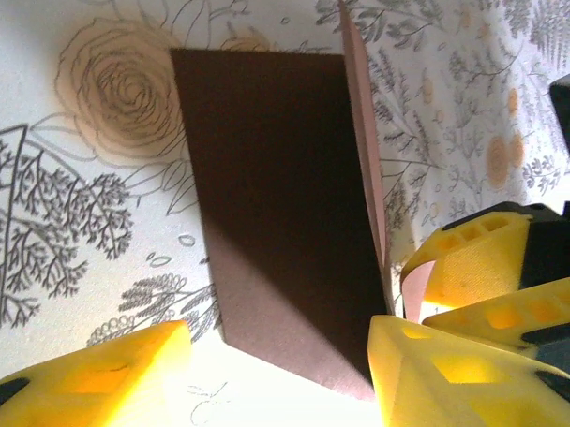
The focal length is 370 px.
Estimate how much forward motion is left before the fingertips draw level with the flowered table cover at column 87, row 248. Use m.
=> 0.012 meters
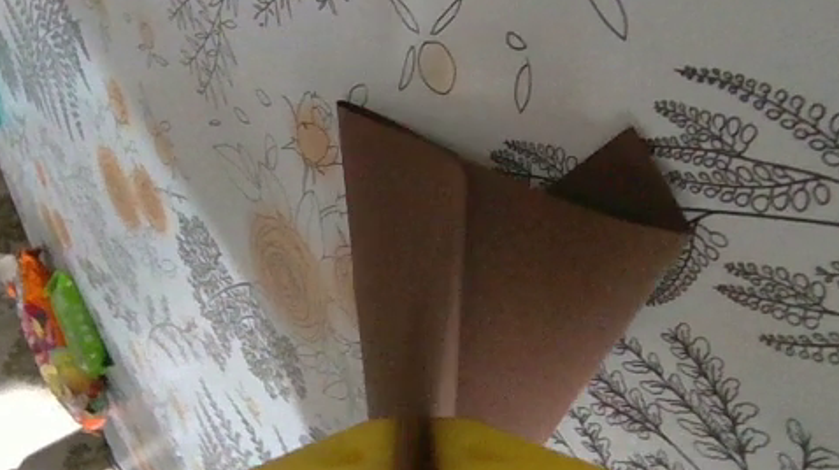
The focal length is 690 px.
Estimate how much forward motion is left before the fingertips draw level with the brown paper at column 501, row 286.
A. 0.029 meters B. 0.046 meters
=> A
